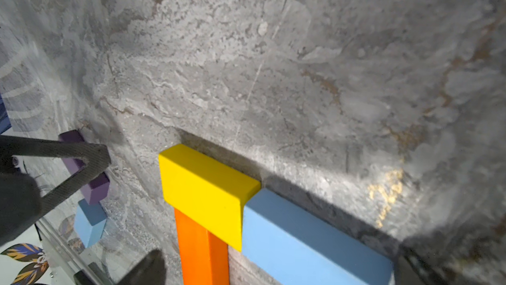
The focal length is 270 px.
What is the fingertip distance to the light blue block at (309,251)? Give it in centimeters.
roughly 1.1 centimeters
